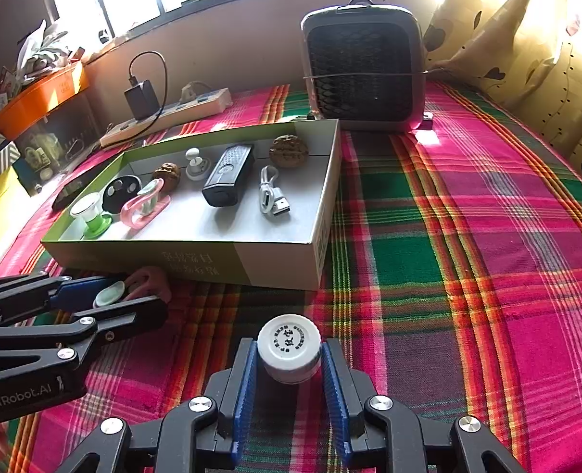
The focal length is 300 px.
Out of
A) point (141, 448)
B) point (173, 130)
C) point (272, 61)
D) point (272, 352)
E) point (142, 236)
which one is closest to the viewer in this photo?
point (141, 448)

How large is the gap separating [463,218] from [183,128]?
39.7 cm

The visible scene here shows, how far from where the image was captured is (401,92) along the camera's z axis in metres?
0.23

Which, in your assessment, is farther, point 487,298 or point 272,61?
point 272,61

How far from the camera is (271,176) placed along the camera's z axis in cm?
24.1

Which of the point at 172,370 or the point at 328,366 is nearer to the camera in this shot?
the point at 328,366

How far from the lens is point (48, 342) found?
0.280 ft

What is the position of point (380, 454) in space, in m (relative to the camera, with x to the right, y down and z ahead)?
(0.024, 0.055, 0.059)

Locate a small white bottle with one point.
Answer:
(289, 347)

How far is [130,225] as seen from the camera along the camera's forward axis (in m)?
0.22

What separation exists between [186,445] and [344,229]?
0.15 metres

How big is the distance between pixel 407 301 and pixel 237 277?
0.297 feet

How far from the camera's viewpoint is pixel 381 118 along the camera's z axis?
0.26 meters

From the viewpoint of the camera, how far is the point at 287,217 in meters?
0.20

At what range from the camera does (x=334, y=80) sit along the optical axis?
25.2 cm

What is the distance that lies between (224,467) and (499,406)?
115mm

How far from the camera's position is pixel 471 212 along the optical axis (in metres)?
0.18

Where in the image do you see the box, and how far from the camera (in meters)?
(278, 268), 0.146 meters

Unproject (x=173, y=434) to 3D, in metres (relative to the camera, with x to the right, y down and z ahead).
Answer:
(-0.030, 0.050, 0.059)
